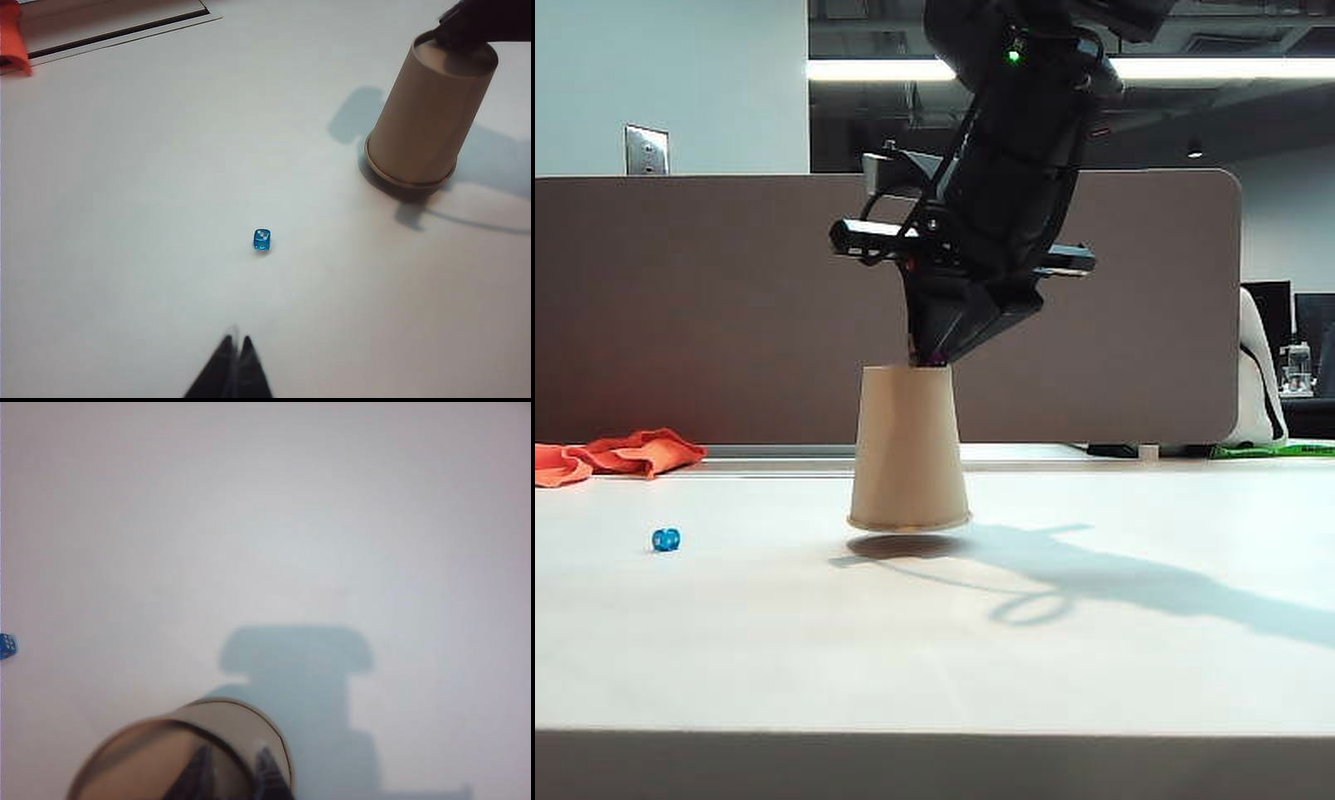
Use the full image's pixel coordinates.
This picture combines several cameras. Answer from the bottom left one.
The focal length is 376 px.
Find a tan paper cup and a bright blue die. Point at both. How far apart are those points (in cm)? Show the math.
Tan paper cup: at (158, 754), depth ≈ 10.5 cm
Bright blue die: at (7, 646), depth ≈ 21.3 cm
Gap in the image plane ≈ 11.9 cm
Depth gap = 21.3 - 10.5 = 10.8 cm
Total distance = √(gap in the image plane² + depth gap²) = √(11.9² + 10.8²) = 16.1 cm
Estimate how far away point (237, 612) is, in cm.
23.0
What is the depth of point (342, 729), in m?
0.208
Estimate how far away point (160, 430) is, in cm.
27.4
